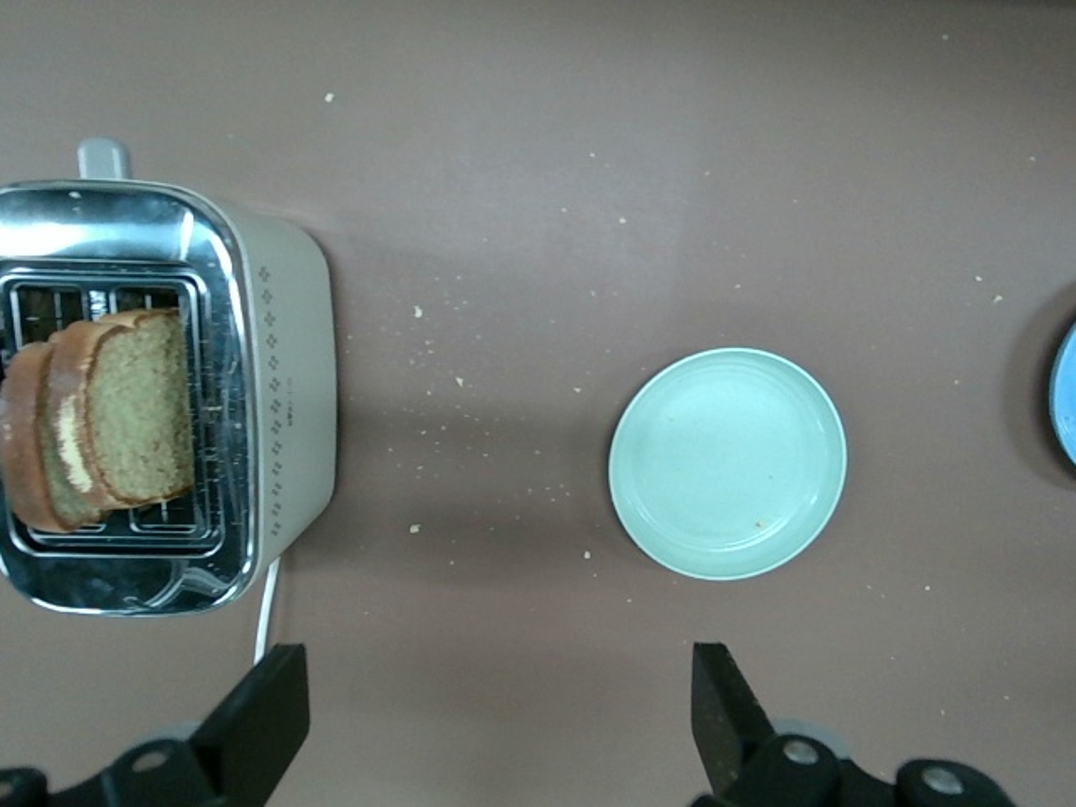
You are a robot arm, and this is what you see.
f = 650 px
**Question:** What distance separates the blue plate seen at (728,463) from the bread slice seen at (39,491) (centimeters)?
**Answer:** ~47.1 centimetres

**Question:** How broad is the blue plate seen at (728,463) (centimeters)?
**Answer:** ~20.0 centimetres

